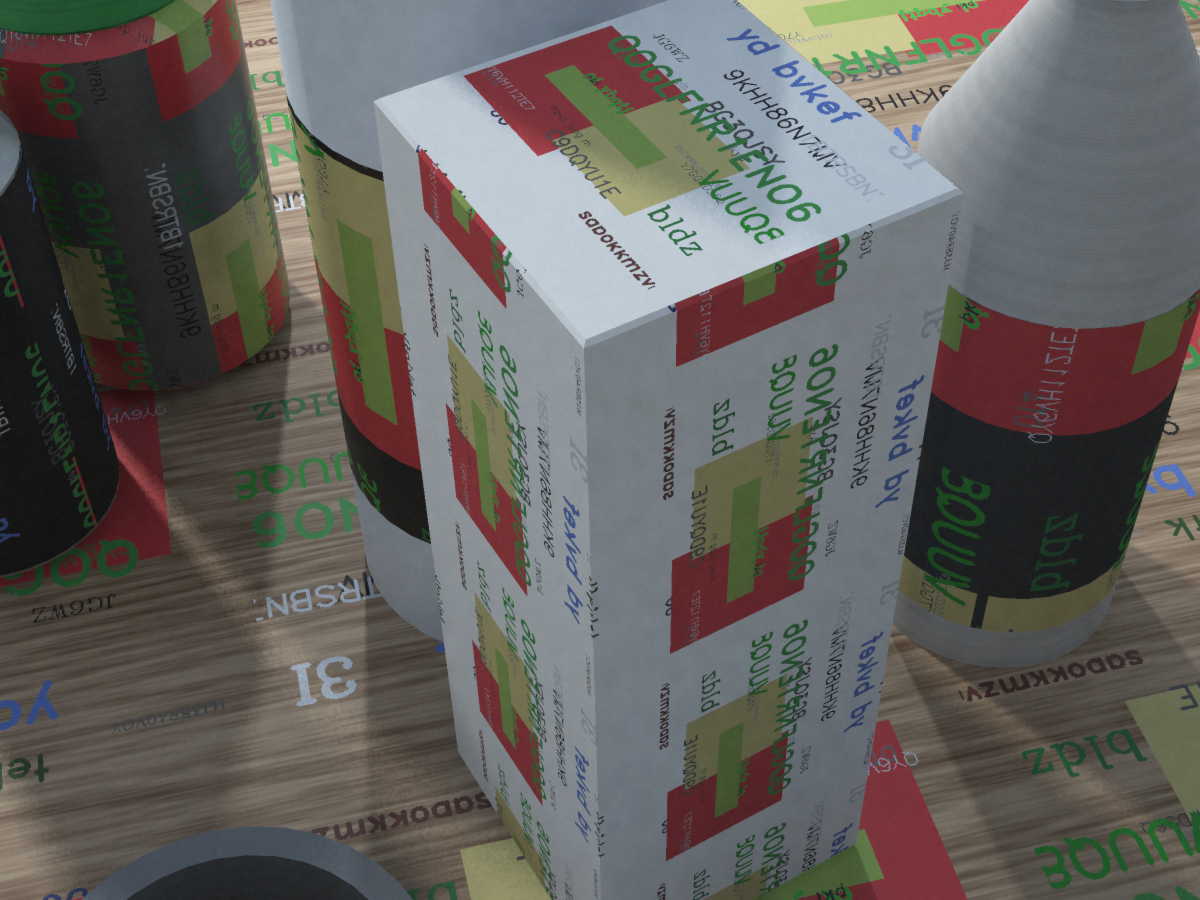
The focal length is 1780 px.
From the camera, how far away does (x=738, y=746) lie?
0.365m

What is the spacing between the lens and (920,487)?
17.03 inches

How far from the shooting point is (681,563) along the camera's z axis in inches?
12.25

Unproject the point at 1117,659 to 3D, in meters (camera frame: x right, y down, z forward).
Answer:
(0.135, 0.055, 0.465)

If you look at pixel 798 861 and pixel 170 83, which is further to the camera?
pixel 170 83

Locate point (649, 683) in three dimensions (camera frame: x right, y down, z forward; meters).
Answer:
(0.009, 0.043, 0.331)

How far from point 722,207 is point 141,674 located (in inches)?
9.85

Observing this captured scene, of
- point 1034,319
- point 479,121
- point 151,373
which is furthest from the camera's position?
point 151,373

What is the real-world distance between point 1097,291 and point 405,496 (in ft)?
0.557

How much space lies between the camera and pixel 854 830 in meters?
0.422

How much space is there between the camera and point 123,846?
0.431m

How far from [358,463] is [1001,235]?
171 mm

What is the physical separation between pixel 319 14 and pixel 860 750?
19.5cm

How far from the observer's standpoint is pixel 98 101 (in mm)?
458

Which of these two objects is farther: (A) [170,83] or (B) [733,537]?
(A) [170,83]

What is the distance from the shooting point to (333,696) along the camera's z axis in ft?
1.511

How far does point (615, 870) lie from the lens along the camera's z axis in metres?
0.372
